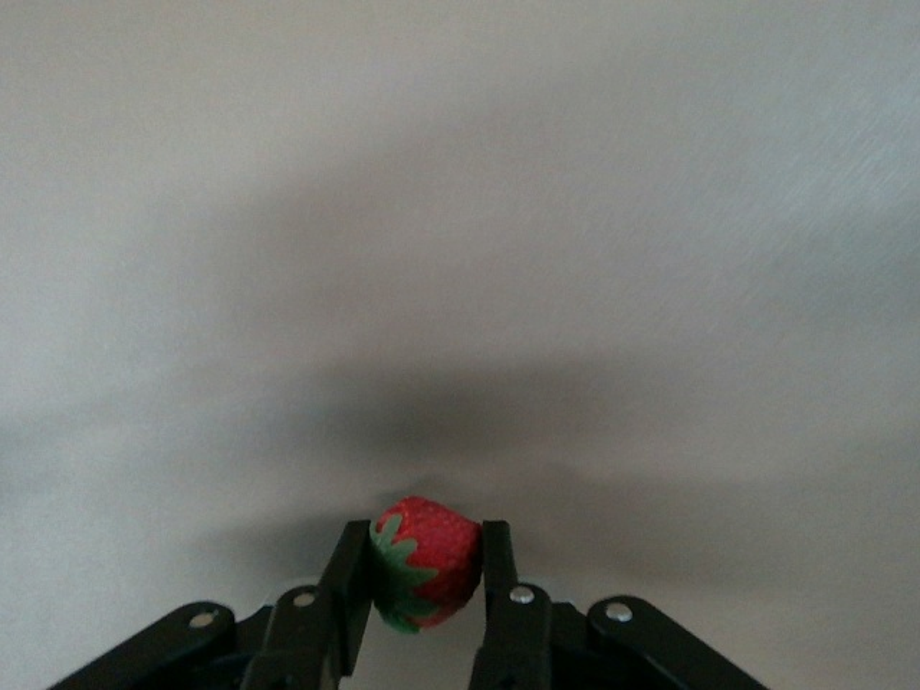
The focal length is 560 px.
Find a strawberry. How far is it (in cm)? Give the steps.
Position in the image: (426, 564)
Edges: (426, 499), (426, 628)
Size in the image = 628 − 499 = 129 px
True size ≈ 3.1 cm
Distance from the camera = focal length × true size / size in the image = 560 × 3.1 / 129 = 13.5 cm
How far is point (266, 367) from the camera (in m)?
0.22
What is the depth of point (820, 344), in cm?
16.0
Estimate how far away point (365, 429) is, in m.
0.21
